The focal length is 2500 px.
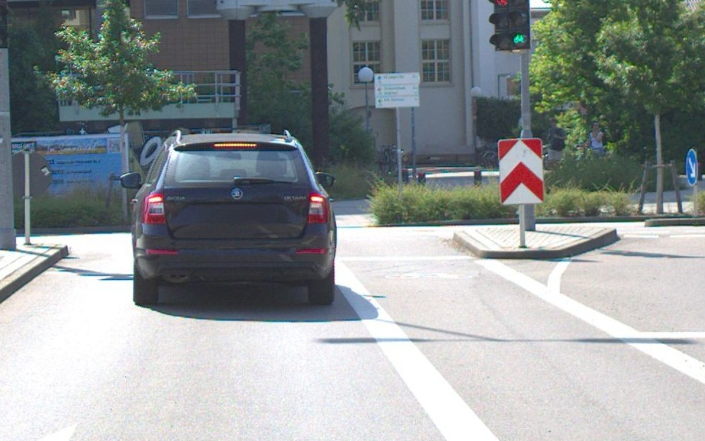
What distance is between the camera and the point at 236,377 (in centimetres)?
1497

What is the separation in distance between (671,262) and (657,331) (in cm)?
884

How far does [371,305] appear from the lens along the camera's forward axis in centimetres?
2098

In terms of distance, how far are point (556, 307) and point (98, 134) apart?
46169 mm

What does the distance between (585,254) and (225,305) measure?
29.8ft

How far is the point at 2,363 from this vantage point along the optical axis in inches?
621

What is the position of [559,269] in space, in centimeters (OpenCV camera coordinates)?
(217, 50, 2626)

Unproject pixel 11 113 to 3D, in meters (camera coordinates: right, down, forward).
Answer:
(-10.21, -3.18, 74.28)

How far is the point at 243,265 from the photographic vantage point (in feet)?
67.0

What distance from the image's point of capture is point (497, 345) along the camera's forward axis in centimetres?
1742

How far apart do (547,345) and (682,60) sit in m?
37.5

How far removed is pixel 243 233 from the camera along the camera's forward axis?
20510mm

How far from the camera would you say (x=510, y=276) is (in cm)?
2500

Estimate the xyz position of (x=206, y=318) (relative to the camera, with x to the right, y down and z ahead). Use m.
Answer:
(-1.15, 0.76, 19.70)

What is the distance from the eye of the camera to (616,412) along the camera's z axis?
1346cm

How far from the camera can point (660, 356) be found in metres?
16.7
